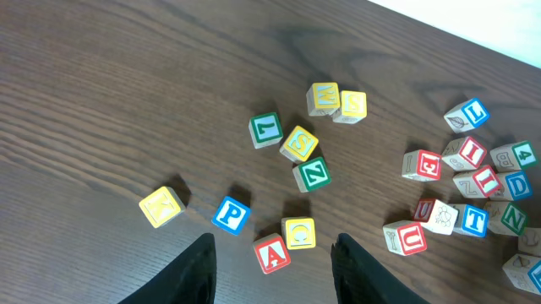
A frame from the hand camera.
how much to nudge the hand left or right for the block at [468, 115]
(A) left: 9.5 inches (B) right: 9.5 inches
(B)
Is the target, the yellow cube at [297, 226], left or right of where the fingers are?
(A) right (B) left
(A)
